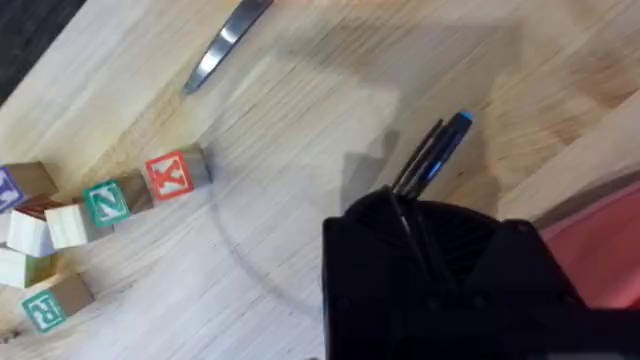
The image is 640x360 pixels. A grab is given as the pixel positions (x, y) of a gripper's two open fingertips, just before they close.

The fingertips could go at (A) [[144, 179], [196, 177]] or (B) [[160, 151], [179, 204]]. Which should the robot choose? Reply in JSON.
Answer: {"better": "B", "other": "finger_hits_object"}

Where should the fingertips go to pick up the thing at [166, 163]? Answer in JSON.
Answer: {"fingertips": [[181, 141], [197, 200]]}

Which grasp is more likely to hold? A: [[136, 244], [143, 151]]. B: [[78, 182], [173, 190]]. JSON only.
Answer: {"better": "A", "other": "blocked"}

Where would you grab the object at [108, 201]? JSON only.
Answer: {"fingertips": [[90, 166], [164, 229]]}

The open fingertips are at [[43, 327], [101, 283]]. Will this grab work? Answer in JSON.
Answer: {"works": true}

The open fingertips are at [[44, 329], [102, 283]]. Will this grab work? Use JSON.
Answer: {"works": true}

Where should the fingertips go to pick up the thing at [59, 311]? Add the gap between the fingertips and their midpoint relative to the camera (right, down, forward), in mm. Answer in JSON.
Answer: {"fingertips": [[61, 327], [95, 296]], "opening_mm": 45, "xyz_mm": [-199, 107, 303]}

